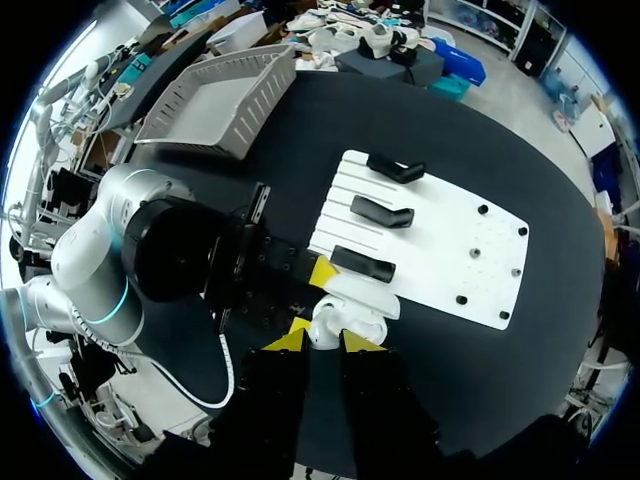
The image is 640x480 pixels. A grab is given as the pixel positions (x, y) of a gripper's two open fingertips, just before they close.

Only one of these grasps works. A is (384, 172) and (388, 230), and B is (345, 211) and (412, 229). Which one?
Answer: B

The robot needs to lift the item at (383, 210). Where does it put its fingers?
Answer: [[374, 233], [385, 200]]

